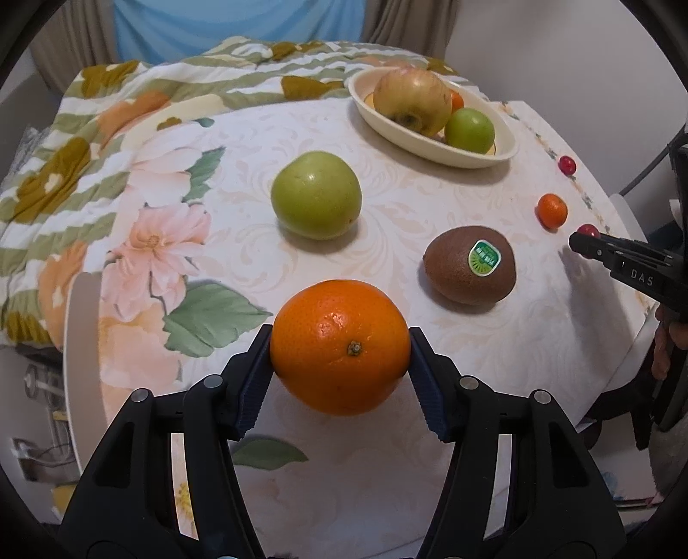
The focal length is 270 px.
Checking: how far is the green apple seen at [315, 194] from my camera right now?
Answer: 14.1cm, roughly.
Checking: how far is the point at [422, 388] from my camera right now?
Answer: 8.6cm, roughly.
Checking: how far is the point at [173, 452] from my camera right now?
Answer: 10.0cm, roughly.
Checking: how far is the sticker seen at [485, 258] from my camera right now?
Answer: 13.5cm, roughly.
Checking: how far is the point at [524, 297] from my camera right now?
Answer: 17.2cm, roughly.
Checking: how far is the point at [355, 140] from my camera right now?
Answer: 23.5cm, roughly.
